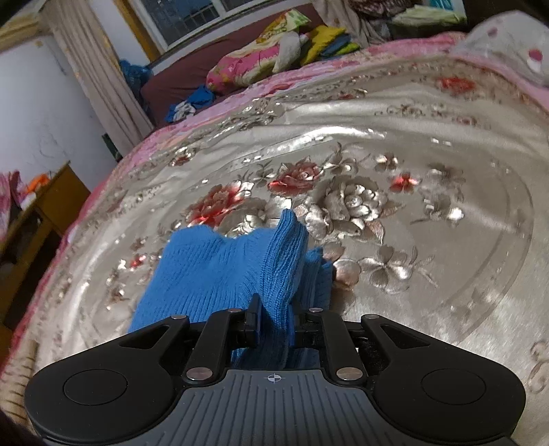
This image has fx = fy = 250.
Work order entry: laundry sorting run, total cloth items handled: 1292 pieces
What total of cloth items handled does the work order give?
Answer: The work order gives a total of 1292 pieces.
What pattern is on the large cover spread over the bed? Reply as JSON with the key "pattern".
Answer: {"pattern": "floral"}
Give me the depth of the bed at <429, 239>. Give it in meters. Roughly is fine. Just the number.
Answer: 0.21
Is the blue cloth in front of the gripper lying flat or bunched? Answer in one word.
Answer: Bunched
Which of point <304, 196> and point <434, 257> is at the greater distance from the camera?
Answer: point <304, 196>
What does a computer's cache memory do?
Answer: It keeps recently or often used data close at hand so the processor can get to it faster.
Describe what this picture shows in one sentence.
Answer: A black two-fingered gripper is at a piece of blue cloth on a bed with a shiny, flower-patterned cover, with more colourful fabrics piled at the far side.
